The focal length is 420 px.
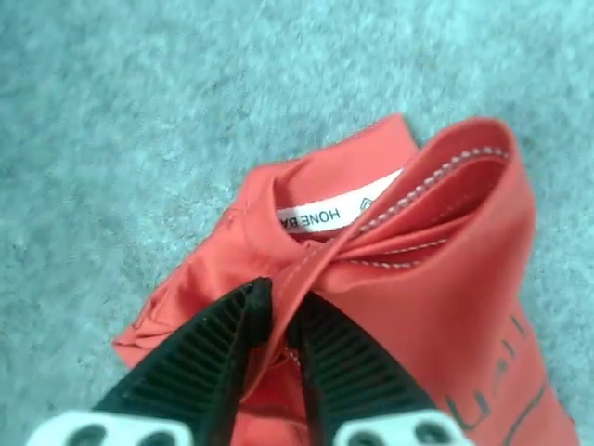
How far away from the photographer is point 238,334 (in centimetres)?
10.5

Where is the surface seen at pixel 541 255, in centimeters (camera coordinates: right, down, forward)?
(9.1, 1.2, 16.3)

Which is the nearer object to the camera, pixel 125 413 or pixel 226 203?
pixel 125 413

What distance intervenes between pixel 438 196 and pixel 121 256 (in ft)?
0.37

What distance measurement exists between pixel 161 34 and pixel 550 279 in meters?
0.17

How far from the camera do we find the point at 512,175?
13.0cm

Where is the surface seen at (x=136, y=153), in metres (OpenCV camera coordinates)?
(-0.057, -0.024, 0.142)

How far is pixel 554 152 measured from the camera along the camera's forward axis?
15.4cm

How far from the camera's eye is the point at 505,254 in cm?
13.8

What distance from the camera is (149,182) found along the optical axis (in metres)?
0.14

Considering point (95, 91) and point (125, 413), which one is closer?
point (125, 413)

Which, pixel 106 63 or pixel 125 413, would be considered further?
pixel 106 63

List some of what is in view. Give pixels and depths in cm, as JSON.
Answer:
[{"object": "white label", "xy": [326, 215], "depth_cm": 13.7}]

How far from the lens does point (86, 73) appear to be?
0.14m

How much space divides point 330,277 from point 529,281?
8.5 cm

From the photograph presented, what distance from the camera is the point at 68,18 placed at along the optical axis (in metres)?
0.13

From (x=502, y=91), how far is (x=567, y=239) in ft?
0.21

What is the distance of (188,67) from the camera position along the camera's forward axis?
137mm
